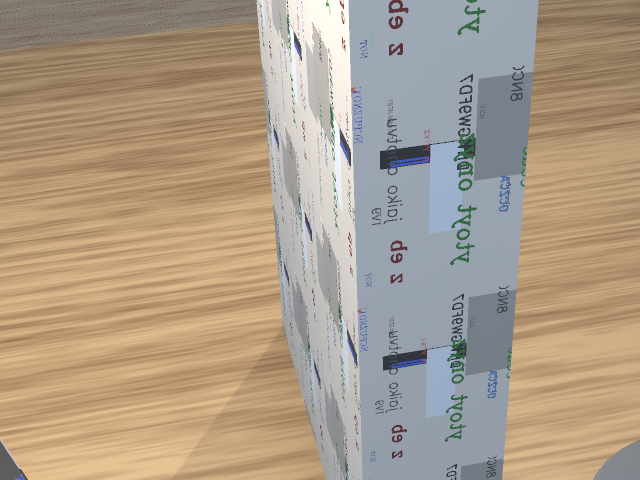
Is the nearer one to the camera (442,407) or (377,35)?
(377,35)

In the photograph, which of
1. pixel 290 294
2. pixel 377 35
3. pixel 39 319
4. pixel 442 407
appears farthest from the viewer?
pixel 39 319

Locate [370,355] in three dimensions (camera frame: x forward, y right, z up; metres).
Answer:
(0.348, 0.017, -0.038)

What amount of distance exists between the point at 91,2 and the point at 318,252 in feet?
9.23

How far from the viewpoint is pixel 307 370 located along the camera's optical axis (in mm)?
502

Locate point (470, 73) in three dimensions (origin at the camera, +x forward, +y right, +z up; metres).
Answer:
(0.298, 0.043, 0.047)

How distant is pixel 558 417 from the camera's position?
1.710 ft

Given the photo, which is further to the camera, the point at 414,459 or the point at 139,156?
the point at 139,156

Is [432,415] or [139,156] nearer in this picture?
[432,415]

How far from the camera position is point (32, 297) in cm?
62.3

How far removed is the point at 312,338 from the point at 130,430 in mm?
123

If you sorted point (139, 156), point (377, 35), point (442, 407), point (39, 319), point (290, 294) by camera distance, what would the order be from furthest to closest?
point (139, 156), point (39, 319), point (290, 294), point (442, 407), point (377, 35)

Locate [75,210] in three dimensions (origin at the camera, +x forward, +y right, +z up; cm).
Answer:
(70.3, -16.3, 2.0)

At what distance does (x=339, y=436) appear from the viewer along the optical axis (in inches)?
16.70

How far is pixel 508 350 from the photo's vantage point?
1.180ft

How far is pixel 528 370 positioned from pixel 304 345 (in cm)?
12.9

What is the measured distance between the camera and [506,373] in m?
0.36

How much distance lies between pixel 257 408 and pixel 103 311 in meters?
0.13

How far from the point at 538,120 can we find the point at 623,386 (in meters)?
0.29

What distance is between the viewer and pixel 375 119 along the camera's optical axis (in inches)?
11.80

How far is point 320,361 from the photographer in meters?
0.45

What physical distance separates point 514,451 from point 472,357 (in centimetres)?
16.3

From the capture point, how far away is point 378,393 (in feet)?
1.18
